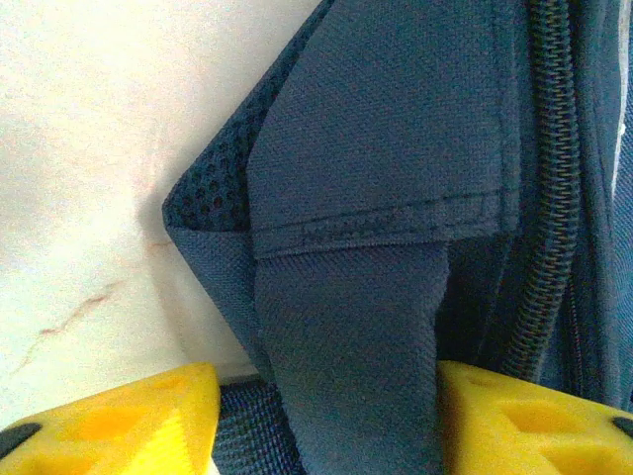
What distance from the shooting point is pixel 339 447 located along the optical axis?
3.08 inches

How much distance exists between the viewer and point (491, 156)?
6.5 cm

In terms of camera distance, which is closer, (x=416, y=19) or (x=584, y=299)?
(x=416, y=19)

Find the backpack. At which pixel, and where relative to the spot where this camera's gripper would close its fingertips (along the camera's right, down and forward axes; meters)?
[396,148], offset (0.012, -0.050, -0.025)

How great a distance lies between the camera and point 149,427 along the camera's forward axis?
63mm

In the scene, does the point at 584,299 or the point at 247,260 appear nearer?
the point at 247,260

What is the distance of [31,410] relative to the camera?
8.2 cm

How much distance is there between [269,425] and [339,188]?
0.200ft

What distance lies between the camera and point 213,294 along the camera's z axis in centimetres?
8.9

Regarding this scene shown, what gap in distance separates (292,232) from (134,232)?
4.0 centimetres

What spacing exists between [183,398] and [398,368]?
1.58 inches

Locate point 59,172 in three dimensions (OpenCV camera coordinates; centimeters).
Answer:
(-5.3, -1.3, 7.9)

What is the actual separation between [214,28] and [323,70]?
0.04m

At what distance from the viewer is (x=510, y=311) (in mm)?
85

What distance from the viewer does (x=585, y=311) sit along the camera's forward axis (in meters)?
0.11

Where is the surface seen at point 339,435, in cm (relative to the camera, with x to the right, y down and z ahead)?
(0.4, 4.0, 7.7)

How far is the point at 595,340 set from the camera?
0.368ft
